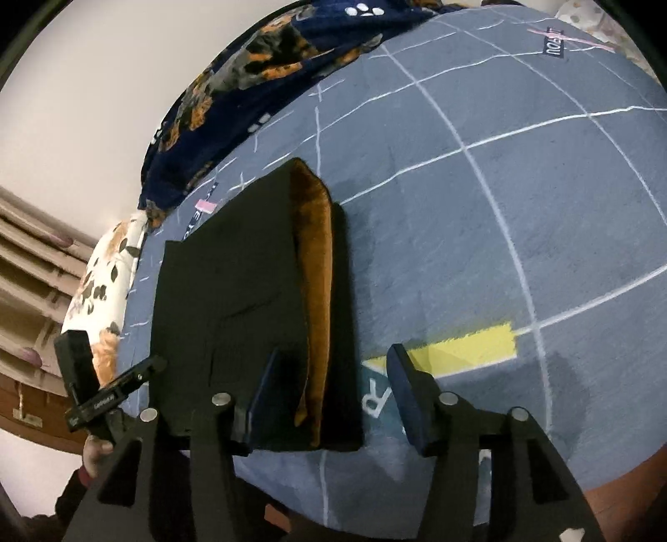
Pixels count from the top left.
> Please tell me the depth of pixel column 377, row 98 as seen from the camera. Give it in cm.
Maybe 21.6 cm.
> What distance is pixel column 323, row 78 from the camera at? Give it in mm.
Around 315 mm.
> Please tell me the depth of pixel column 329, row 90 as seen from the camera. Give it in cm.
I'd say 28.3 cm.
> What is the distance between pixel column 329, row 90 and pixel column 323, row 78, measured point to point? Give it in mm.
I get 70 mm.
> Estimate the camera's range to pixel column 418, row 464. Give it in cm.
Roughly 9.8 cm.
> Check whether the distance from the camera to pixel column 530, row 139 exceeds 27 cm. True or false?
False.
